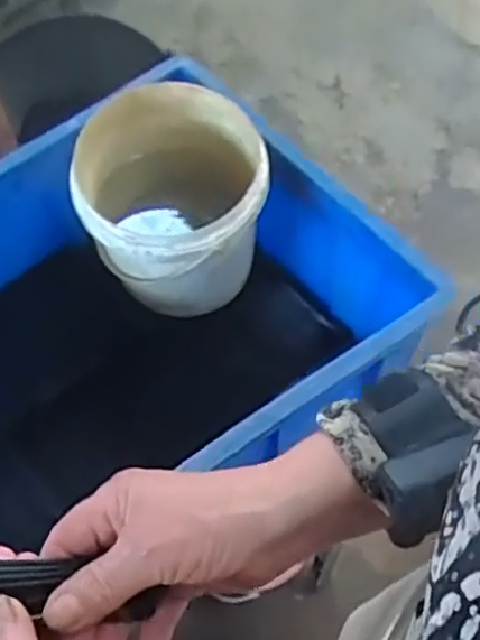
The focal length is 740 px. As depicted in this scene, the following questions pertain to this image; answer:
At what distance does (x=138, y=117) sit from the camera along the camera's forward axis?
0.668m

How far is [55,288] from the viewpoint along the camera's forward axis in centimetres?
67.5

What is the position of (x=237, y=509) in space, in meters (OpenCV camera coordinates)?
(-0.001, 0.083, 0.315)

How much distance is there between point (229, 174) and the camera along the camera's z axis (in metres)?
0.734

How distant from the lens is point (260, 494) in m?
0.318

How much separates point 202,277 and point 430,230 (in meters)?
1.352

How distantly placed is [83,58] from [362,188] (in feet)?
2.371

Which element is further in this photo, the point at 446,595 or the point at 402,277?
the point at 402,277

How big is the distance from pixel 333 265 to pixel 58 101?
1296 millimetres

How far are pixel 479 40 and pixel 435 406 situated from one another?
2.447 meters

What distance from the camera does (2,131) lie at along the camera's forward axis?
1.290 metres

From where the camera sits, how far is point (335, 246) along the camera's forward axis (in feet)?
2.240

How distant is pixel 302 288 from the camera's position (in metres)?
0.742

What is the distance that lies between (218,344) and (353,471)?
1.345 feet

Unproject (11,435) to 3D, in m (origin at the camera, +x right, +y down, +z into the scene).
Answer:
(-0.205, 0.104, 0.650)

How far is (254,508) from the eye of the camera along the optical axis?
315 mm

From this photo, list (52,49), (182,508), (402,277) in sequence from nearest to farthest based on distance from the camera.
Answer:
(182,508)
(402,277)
(52,49)

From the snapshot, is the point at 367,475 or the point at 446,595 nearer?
the point at 446,595

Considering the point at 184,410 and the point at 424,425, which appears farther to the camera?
the point at 184,410

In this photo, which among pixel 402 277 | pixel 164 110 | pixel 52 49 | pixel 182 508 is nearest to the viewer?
pixel 182 508

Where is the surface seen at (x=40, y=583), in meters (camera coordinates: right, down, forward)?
(-0.094, 0.124, 0.333)

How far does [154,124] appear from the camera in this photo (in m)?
0.679

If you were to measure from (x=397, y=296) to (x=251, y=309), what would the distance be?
0.544 ft
